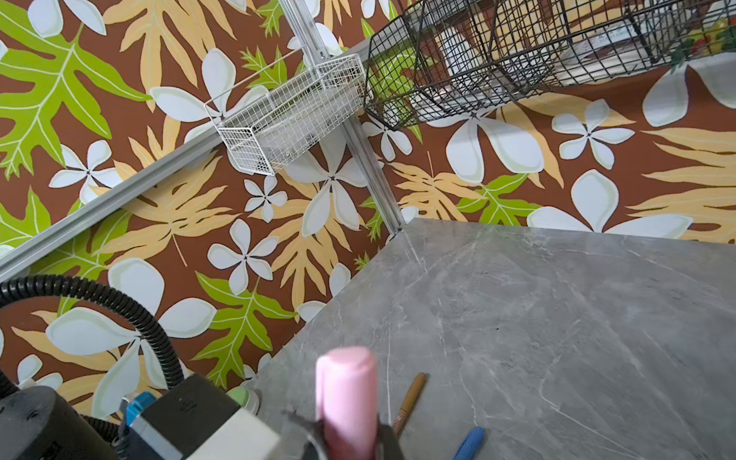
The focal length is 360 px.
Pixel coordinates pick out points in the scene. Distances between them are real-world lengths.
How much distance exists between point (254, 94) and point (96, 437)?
26.43 inches

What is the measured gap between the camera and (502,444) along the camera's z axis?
0.397 m

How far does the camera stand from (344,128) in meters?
0.864

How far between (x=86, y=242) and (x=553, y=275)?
75.6cm

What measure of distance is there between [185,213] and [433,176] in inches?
20.24

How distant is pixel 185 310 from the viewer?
673 mm

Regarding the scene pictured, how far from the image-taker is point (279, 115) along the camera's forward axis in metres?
0.739

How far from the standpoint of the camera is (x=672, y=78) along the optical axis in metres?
0.430

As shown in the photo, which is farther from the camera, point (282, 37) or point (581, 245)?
point (282, 37)

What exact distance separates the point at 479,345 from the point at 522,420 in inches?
4.67

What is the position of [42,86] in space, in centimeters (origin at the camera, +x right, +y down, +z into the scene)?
(-50.3, -20.7, 52.7)

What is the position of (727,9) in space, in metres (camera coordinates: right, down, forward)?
(0.313, -0.180, 0.341)

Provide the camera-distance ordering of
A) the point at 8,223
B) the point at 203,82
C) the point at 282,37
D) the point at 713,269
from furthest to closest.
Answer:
the point at 282,37
the point at 203,82
the point at 8,223
the point at 713,269

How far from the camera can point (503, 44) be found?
524 millimetres

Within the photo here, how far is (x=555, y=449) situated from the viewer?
0.371 m

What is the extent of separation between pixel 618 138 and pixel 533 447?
1.263 feet

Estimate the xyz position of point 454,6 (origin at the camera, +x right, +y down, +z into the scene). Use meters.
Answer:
(0.118, -0.290, 0.516)

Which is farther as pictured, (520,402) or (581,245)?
(581,245)

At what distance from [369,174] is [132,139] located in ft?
1.683

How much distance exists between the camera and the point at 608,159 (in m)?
0.527

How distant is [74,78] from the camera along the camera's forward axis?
0.552 m

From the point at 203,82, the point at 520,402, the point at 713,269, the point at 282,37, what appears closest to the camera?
the point at 520,402

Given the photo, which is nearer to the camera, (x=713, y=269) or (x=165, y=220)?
(x=713, y=269)
